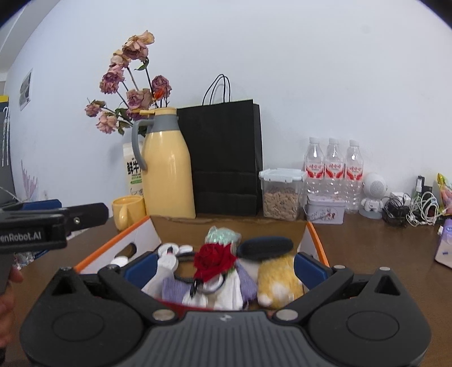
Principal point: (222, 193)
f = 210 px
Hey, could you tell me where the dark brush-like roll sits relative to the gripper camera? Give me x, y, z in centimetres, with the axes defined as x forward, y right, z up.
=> (26.6, 4.2, -5.8)
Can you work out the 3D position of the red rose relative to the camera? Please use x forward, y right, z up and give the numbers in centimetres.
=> (24.1, -1.4, -6.5)
